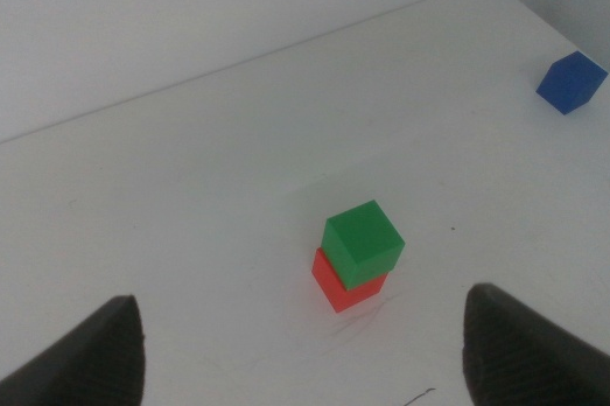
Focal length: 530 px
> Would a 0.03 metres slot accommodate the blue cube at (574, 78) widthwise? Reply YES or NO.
NO
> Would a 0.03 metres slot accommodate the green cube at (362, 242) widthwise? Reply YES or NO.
NO
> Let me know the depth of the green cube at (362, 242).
It's roughly 43.7 centimetres from the lens.
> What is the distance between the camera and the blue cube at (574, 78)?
Somewhere near 64.5 centimetres.
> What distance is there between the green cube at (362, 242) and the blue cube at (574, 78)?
Roughly 39.6 centimetres.
